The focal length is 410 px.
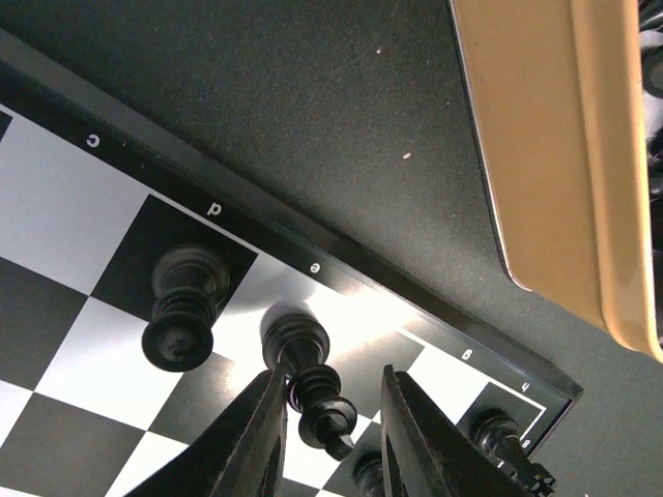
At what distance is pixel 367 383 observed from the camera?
13.2 centimetres

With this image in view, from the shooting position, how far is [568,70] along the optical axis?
0.09 m

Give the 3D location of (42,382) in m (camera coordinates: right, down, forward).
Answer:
(-0.077, 0.035, 0.107)

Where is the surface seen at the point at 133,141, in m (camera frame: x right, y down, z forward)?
(-0.047, -0.026, 0.096)

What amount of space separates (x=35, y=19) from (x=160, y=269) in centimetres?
6.7

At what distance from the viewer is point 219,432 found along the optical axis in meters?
0.06

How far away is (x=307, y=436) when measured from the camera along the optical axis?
0.287 feet

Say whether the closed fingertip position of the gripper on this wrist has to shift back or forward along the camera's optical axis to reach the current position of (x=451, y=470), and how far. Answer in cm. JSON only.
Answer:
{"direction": "back", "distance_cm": 4.2}

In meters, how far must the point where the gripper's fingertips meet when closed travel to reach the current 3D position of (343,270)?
0.04

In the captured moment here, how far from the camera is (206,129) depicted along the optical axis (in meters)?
0.11

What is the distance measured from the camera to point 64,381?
0.356ft

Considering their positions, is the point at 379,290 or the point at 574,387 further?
the point at 574,387

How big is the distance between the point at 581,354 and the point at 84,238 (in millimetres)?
191

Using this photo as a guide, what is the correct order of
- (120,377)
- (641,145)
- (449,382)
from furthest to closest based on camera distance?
(449,382)
(120,377)
(641,145)

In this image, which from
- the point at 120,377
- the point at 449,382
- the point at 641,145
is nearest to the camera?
the point at 641,145

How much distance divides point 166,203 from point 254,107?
0.04 m

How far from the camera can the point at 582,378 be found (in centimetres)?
17.8

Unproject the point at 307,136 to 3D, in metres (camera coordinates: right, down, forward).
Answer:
(-0.008, -0.034, 0.121)

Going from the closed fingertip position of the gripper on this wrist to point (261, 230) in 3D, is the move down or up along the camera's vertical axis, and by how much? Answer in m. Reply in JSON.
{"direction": "up", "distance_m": 0.039}

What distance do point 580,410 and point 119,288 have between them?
7.76 inches

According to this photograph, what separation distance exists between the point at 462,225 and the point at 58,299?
0.12 meters

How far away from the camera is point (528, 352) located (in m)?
0.15

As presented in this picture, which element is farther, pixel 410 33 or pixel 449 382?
pixel 449 382

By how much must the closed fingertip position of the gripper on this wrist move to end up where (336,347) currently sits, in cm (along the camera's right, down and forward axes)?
(0.0, -0.3, 2.9)

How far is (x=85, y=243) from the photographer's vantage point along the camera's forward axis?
0.10 meters

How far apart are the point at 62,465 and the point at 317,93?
0.427 feet

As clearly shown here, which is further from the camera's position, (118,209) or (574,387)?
(574,387)
